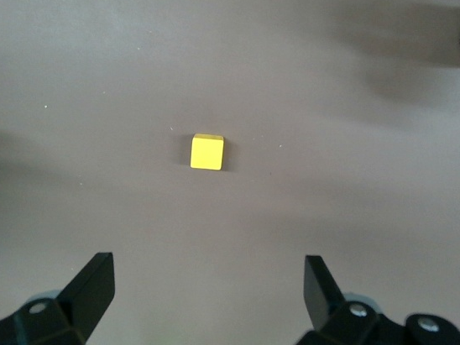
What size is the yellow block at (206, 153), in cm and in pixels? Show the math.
True size ≈ 5.6 cm
Edge pixels: (205, 169), (208, 134)
Size in the image = √((208 - 205)² + (169 - 134)²) = 35 px
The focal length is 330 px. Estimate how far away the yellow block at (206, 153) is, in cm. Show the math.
Distance = focal length · true size / size in the image = 330 · 5.6 / 35 = 52.8 cm
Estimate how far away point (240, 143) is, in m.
0.572
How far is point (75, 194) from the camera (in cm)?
58.8
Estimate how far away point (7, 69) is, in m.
0.547
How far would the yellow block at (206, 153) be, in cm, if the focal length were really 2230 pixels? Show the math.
Distance = focal length · true size / size in the image = 2230 · 5.6 / 35 = 356.8 cm
